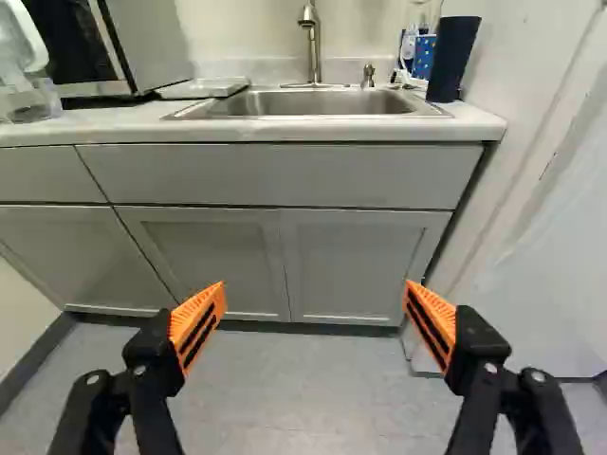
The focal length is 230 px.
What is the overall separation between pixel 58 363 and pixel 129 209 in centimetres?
82.0

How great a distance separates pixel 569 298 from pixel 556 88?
388 millimetres

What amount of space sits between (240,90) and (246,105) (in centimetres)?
5.9

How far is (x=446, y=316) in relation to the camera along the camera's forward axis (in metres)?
0.13

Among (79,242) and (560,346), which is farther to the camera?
(79,242)

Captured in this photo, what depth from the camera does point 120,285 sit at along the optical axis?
0.78 meters

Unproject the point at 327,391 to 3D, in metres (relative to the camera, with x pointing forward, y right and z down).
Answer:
(0.796, 0.054, 0.546)

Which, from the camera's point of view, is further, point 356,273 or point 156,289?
point 156,289

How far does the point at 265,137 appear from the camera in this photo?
475mm

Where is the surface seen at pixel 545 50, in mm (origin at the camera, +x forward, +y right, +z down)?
(346, 381, -305)

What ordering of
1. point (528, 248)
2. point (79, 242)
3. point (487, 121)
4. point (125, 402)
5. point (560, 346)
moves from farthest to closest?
point (79, 242), point (560, 346), point (487, 121), point (528, 248), point (125, 402)

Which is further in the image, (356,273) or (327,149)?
(356,273)

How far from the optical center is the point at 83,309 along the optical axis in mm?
874

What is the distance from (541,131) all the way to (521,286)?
0.935ft

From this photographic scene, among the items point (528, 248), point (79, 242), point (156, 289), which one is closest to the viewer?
point (528, 248)

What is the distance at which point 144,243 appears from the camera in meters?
0.66

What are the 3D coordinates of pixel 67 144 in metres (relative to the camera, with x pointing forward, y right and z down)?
(0.500, -0.561, -0.213)

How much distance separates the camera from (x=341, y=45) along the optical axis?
0.85m

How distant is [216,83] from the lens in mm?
826

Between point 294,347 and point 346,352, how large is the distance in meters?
0.21

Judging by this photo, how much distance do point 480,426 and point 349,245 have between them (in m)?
0.54

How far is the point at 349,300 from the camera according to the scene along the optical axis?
2.626ft

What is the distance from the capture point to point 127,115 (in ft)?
1.81
